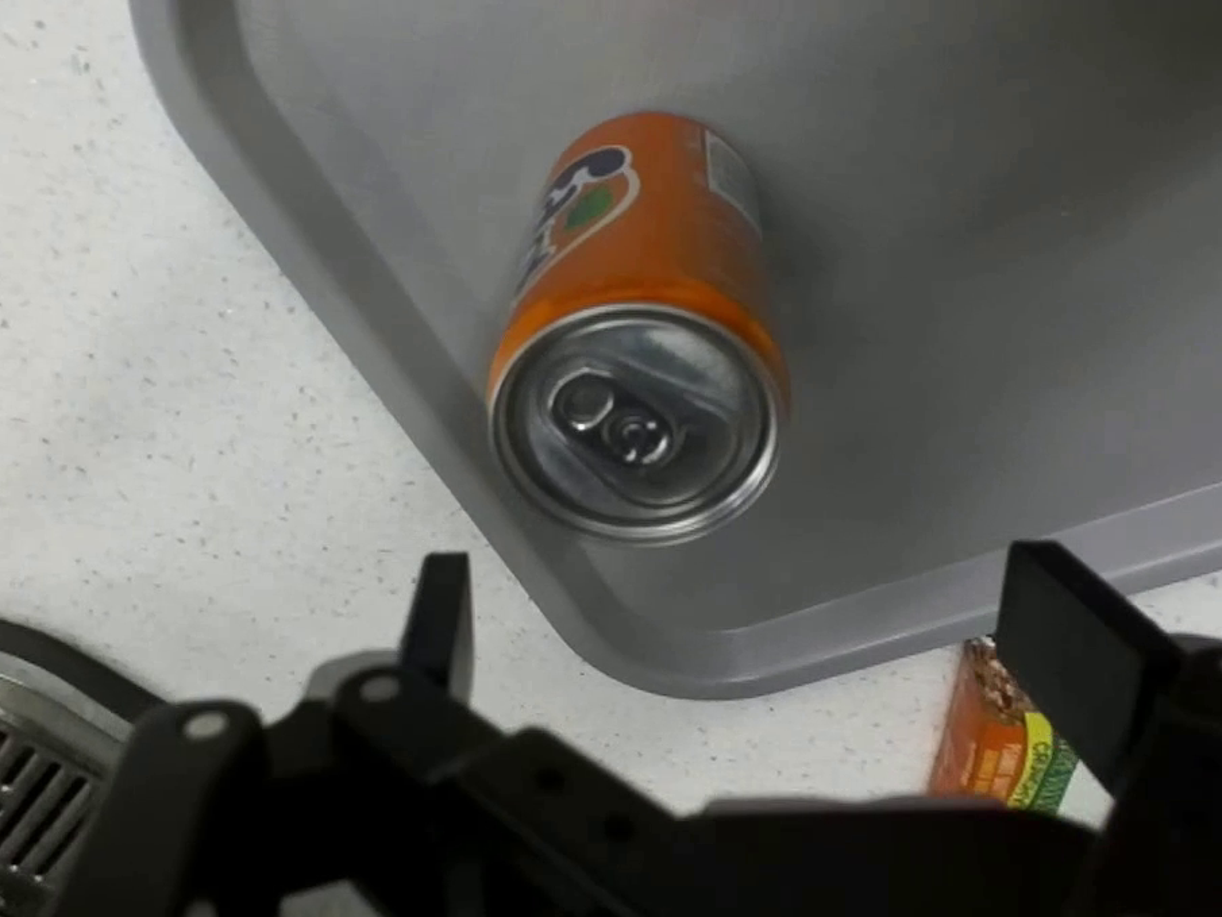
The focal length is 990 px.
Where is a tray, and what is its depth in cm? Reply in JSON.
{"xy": [1086, 184], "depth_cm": 24.7}
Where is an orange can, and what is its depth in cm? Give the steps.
Pixel: (635, 373)
Opposite edges: (507, 327), (766, 327)
Size in the image = 766 - 507 = 259 px
True size ≈ 4.6 cm
Depth = focal length × true size / size in the image = 990 × 4.6 / 259 = 17.6 cm
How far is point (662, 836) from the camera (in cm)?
8.1
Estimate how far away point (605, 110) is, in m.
0.247
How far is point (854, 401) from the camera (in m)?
0.292
